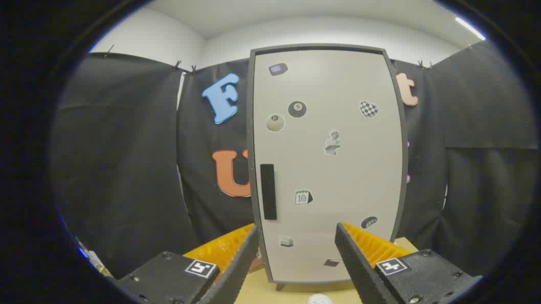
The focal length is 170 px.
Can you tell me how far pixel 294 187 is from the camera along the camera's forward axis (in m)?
0.37

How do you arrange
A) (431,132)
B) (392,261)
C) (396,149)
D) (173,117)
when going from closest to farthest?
(392,261) < (396,149) < (431,132) < (173,117)

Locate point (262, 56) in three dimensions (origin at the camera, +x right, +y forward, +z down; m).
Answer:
(-0.030, 0.390, -0.302)

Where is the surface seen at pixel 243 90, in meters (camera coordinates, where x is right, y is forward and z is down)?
(-0.175, 0.969, -0.432)

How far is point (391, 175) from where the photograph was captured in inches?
12.25

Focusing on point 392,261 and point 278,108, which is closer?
point 392,261

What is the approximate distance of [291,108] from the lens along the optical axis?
0.37m

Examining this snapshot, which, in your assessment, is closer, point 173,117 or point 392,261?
point 392,261

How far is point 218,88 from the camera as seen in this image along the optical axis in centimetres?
100.7

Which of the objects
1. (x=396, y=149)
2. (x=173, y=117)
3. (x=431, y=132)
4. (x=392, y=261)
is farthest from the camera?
(x=173, y=117)

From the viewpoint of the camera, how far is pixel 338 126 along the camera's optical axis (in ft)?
1.12

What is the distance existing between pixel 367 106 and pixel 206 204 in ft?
3.71

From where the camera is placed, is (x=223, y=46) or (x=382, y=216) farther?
(x=223, y=46)

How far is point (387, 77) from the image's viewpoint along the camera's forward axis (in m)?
0.31

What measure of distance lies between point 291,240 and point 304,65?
0.52 m

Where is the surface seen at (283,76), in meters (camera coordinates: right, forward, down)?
(0.027, 0.373, -0.214)

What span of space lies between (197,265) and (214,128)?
104.9 centimetres

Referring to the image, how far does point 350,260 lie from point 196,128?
117.3 centimetres

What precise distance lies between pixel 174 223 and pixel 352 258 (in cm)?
130.8

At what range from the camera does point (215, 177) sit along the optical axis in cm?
103.7

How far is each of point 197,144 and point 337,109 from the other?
3.205ft

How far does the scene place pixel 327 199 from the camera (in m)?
0.35

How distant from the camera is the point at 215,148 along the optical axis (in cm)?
102.8
